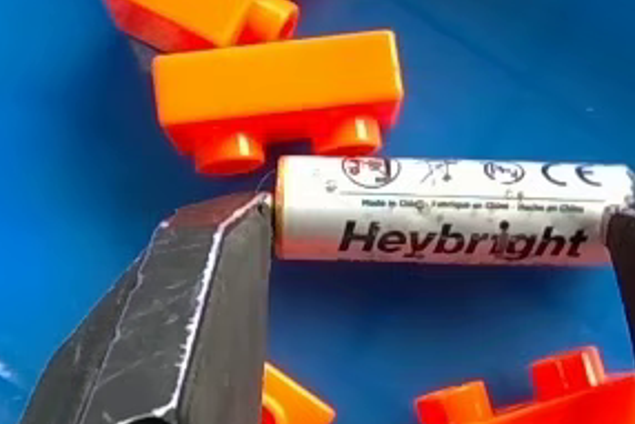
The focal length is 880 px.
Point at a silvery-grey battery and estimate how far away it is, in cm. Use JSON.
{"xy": [343, 207], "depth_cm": 10.9}
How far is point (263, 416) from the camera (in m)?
0.108
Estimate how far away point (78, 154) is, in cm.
12.1
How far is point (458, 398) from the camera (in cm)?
10.9
